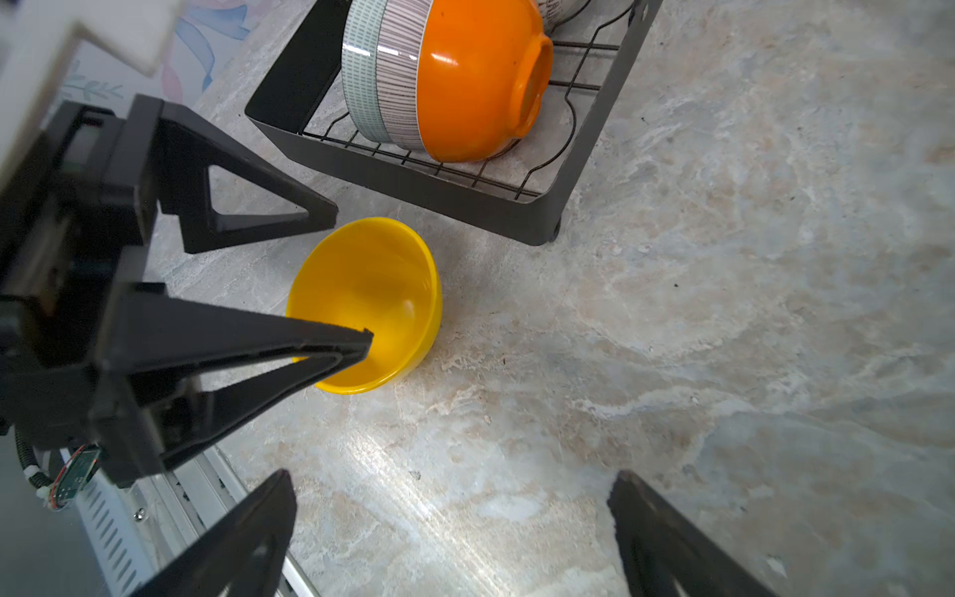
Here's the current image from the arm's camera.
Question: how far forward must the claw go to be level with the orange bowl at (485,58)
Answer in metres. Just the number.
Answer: 0.176

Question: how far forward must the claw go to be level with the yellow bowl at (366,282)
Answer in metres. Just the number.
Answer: 0.184

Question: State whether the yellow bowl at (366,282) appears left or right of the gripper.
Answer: left

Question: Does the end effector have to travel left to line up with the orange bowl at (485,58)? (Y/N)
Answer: N

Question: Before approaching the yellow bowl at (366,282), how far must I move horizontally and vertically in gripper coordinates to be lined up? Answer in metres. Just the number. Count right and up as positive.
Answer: -0.075, -0.022

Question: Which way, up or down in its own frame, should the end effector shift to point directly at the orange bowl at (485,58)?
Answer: up

